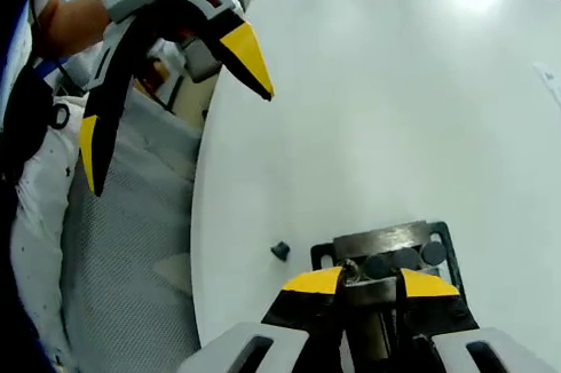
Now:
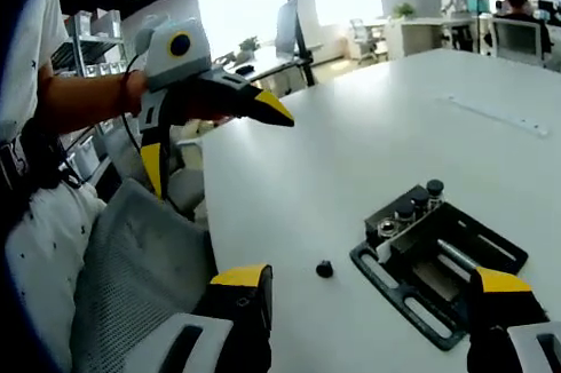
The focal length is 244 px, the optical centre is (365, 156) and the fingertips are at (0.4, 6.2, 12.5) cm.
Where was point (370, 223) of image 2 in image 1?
[337, 246]
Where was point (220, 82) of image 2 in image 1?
[195, 4]
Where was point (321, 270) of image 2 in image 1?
[276, 251]
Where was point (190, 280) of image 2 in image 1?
[168, 201]
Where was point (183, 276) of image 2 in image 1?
[166, 191]
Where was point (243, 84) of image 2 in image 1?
[221, 7]
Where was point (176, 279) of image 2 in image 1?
[159, 195]
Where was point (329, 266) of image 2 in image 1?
[286, 252]
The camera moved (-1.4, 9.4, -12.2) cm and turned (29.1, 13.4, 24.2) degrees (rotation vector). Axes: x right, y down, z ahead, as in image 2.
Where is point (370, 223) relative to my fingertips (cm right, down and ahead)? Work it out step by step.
Match in image 1: (337, 246)
Lens distortion: small
Without the rotation = (337, 246) rotated by (-29.1, -13.4, -24.2) degrees = (347, 469)
Parallax in y = 469 − 223 = 246 px
Pixels from centre = 469 − 156 = 313 px
Depth = (focal length × move down − pixels from centre × move ahead) ÷ parallax = (244 × 9.4 − 313 × (-12.2)) ÷ 246 = (2293.6 − (-3818.6)) ÷ 246 = 6112.2 ÷ 246 = 24.8 cm
Right of the camera ≈ 0.5 cm
Down from the camera ≈ 7.1 cm
From the fingertips = (right, down, depth) − fingertips = (0.5, 7.1, 24.8) − (0.4, 6.2, 12.5) = (0.1, 0.9, 12.3) cm
Between the fingers? no
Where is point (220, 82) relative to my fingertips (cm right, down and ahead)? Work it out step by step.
Match in image 1: (195, 4)
Lens distortion: large, but it has little effect on this depth
Without the rotation = (195, 4) rotated by (-29.1, -13.4, -24.2) degrees = (88, 225)
Parallax in y = 225 − 82 = 143 px
Pixels from centre = 225 − 156 = 69 px
Depth = (focal length × move down − pixels from centre × move ahead) ÷ parallax = (244 × 9.4 − 69 × (-12.2)) ÷ 143 = (2293.6 − (-841.8)) ÷ 143 = 3135.4 ÷ 143 = 21.9 cm
Right of the camera ≈ -15.5 cm
Down from the camera ≈ -7.8 cm
From the fingertips = (right, down, depth) − fingertips = (-15.5, -7.8, 21.9) − (0.4, 6.2, 12.5) = (-15.9, -14.0, 9.4) cm
Between the fingers? no
